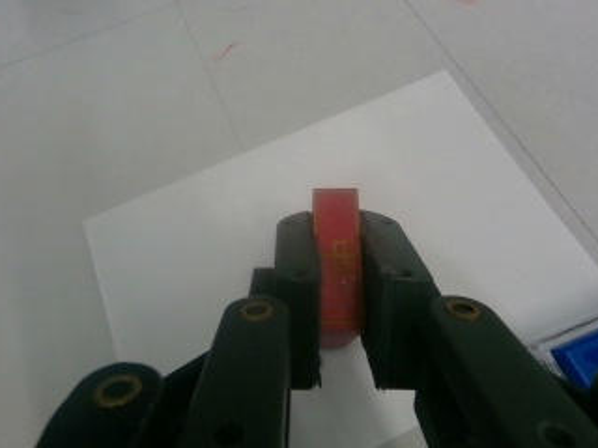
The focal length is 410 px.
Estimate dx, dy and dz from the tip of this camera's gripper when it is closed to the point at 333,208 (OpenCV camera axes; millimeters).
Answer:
(0, -10, -11)

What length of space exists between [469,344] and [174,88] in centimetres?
15.1

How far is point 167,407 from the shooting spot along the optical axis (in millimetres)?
59

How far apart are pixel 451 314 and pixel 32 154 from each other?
6.54 inches

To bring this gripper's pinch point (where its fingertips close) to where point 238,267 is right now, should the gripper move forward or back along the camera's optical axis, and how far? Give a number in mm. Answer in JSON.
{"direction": "forward", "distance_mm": 23}

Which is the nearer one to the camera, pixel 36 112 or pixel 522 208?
pixel 522 208

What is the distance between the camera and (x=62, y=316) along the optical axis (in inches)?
5.28

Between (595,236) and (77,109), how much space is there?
0.20 meters

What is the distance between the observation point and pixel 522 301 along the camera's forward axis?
0.406 feet

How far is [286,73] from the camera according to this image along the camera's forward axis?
0.17 m

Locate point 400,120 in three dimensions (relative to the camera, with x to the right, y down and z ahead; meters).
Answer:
(0.038, -0.039, 0.152)

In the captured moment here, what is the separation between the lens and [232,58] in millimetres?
171

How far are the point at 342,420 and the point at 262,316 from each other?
0.208 feet

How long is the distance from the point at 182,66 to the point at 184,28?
2.2 cm

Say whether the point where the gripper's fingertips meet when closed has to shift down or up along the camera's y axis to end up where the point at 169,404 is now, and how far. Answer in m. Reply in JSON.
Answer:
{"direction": "down", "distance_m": 0.020}

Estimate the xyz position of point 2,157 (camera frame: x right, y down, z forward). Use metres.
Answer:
(-0.118, -0.026, 0.160)

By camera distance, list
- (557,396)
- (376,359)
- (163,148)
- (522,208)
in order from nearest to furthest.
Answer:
(557,396) < (376,359) < (522,208) < (163,148)

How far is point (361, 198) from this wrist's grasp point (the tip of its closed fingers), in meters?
0.04

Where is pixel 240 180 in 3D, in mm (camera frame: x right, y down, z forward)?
(-21, -16, 148)

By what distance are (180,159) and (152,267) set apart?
43 mm

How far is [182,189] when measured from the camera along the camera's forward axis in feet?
0.49

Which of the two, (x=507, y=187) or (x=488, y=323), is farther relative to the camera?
(x=507, y=187)

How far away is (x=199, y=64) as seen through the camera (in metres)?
0.17

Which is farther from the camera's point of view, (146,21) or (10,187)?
(146,21)

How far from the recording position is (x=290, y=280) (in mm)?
77

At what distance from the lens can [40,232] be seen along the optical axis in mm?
147

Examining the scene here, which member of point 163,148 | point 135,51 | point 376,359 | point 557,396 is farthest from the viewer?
point 135,51
